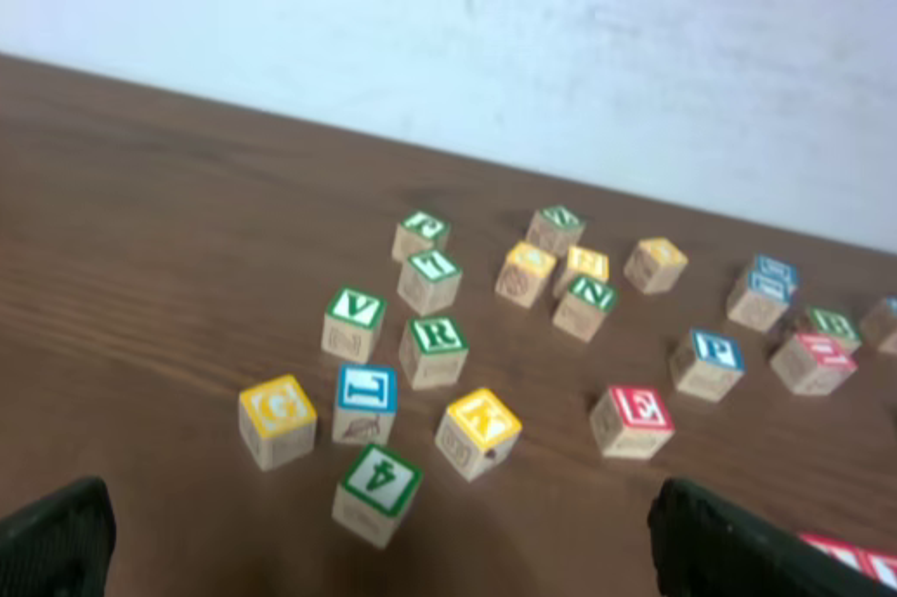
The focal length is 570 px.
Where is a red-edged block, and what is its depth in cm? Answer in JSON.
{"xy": [811, 363], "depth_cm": 37.4}
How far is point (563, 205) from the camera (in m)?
0.530
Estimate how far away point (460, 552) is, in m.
0.270
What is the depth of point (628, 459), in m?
0.326
